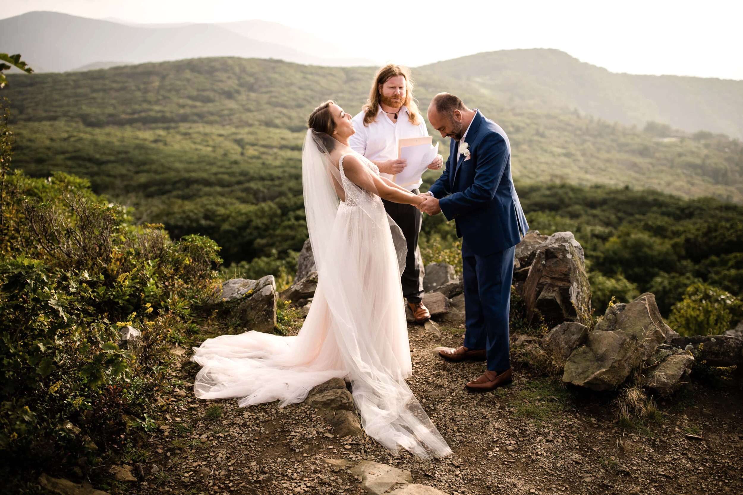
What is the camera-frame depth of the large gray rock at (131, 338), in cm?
360.7
